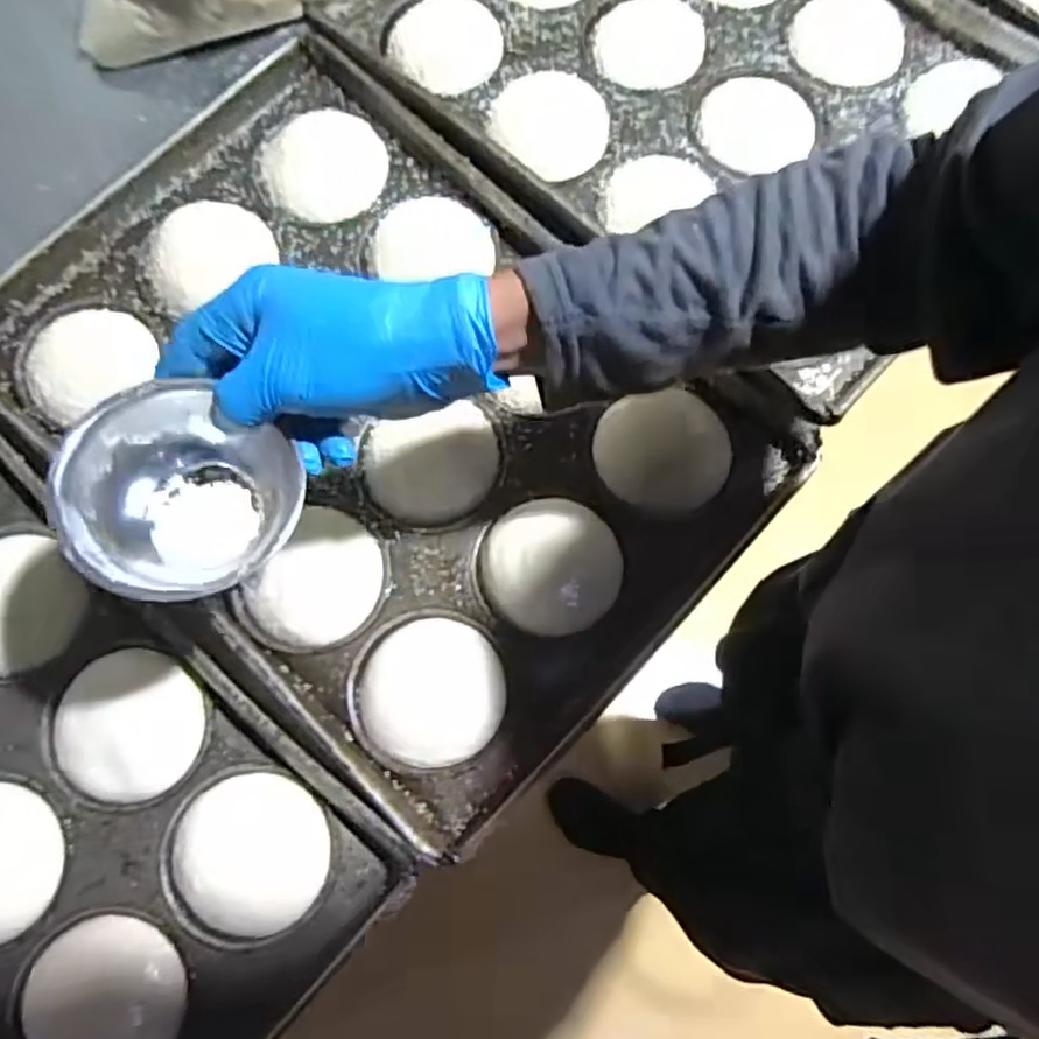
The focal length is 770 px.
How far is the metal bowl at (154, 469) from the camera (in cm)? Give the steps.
Edges: (47, 486), (306, 486)
Actual span ≈ 12.9 cm
Span in the image = 306 − 47 = 259 px
Depth = focal length × actual span ÷ span in the image = 770 × 12.9 ÷ 259 = 38.4 cm
